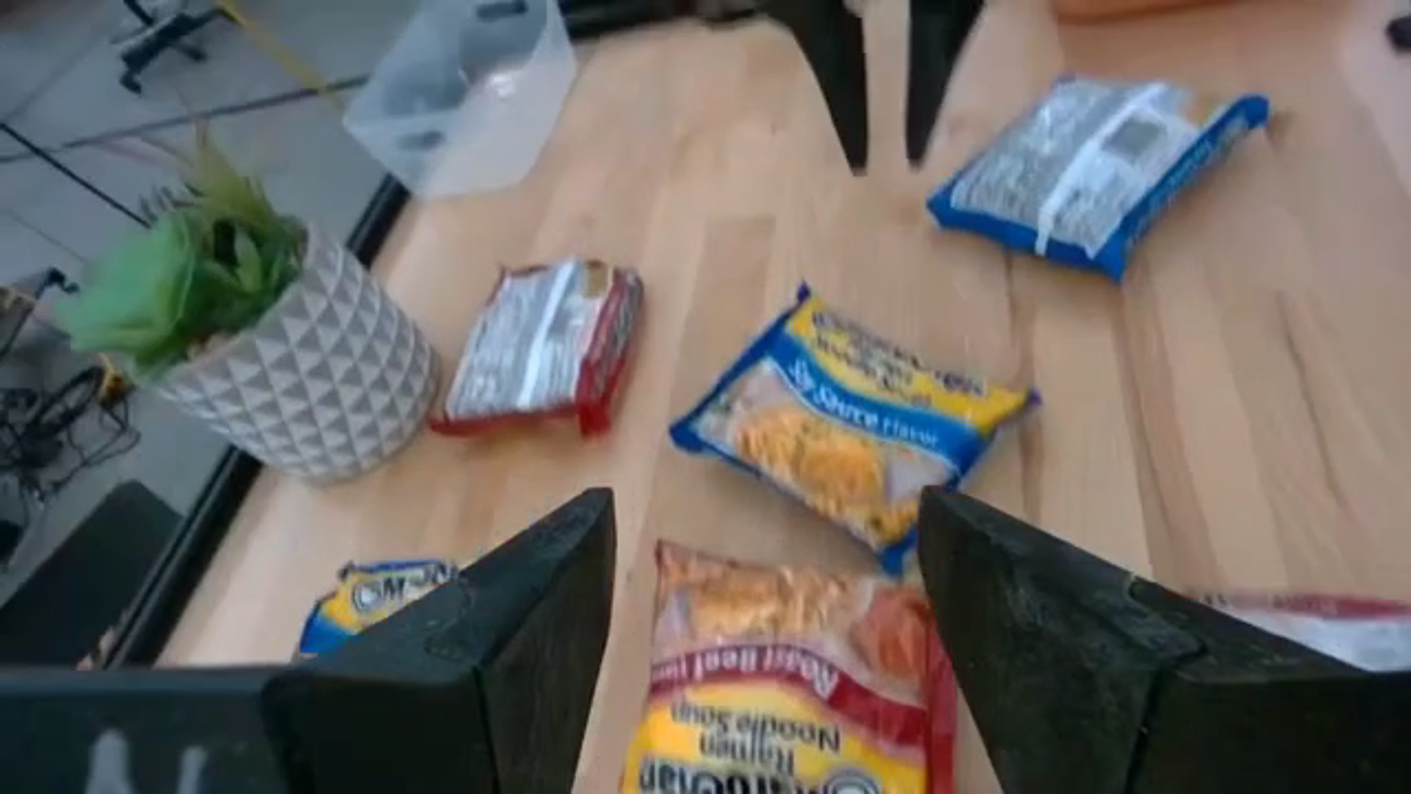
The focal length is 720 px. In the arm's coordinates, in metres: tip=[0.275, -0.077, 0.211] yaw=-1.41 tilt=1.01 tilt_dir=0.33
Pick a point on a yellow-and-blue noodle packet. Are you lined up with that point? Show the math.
Yellow-and-blue noodle packet: pixel (854, 426)
Where the gripper would land if it went straight down: (876, 752)
Offset right in the picture: about 0.009 m, ignoring height (the point only appears left of the landing spot because of the viewpoint)
Offset up in the picture: about 0.135 m
Picture right, in the arm's axes = (cos(yaw), sin(yaw)) = (cos(-1.41), sin(-1.41)) = (0.160, -0.987)
Picture up, in the arm's axes = (-sin(yaw), cos(yaw)) = (0.987, 0.160)
Move = offset right * picture right + offset up * picture up = 0.009 * (0.160, -0.987) + 0.135 * (0.987, 0.160) = (0.135, 0.013) m
Target = tip + move = (0.275, -0.077) + (0.135, 0.013) = (0.410, -0.064) m
Distance to move = sqrt(0.135^2 + 0.013^2) = 0.136 m
Lined up (within 0.02 m)? 0.136 >= 0.02, so no
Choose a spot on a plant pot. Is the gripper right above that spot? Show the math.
Plant pot: pixel (311, 389)
Where the gripper would land if it went straight down: (876, 752)
Offset right in the picture: about -0.285 m
Offset up in the picture: about 0.196 m
Picture right, in the arm's axes = (cos(yaw), sin(yaw)) = (cos(-1.41), sin(-1.41)) = (0.160, -0.987)
Picture up, in the arm's axes = (-sin(yaw), cos(yaw)) = (0.987, 0.160)
Move = offset right * picture right + offset up * picture up = -0.285 * (0.160, -0.987) + 0.196 * (0.987, 0.160) = (0.148, 0.313) m
Target = tip + move = (0.275, -0.077) + (0.148, 0.313) = (0.423, 0.236) m
Distance to move = sqrt(0.148^2 + 0.313^2) = 0.346 m
Lined up (within 0.02 m)? 0.346 >= 0.02, so no
